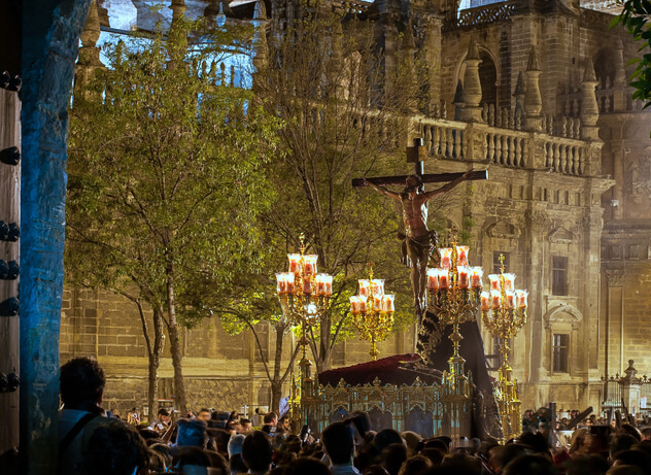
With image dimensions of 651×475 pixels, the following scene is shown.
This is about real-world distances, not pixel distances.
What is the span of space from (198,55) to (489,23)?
19819 mm

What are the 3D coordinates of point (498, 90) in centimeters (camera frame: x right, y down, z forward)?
(538, -460, 4312)

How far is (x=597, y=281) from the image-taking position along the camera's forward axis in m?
39.4

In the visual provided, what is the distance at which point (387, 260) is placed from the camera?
27.0 meters

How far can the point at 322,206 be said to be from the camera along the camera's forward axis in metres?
26.6

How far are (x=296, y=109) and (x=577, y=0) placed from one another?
62.7ft

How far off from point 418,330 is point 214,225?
592 centimetres

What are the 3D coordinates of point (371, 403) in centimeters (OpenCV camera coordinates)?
(48, 175, 1472)

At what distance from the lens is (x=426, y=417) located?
14899 millimetres

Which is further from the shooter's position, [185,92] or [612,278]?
[612,278]

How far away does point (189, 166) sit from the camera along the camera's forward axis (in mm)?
23218

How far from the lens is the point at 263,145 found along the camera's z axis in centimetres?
2453

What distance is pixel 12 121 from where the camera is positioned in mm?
5577

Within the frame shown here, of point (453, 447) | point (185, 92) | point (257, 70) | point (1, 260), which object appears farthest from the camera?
point (257, 70)

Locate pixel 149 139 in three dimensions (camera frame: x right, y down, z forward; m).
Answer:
(-2.96, -1.65, 23.17)

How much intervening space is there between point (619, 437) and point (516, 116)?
1191 inches

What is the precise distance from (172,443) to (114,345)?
18.5 metres

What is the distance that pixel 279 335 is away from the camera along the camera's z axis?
26.5 metres

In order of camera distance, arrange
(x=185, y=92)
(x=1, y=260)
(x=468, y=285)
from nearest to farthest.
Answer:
(x=1, y=260) < (x=468, y=285) < (x=185, y=92)

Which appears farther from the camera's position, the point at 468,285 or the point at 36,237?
the point at 468,285

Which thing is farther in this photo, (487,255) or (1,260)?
(487,255)

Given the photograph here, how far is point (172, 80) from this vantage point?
23.4 meters

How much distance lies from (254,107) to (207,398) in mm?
8681
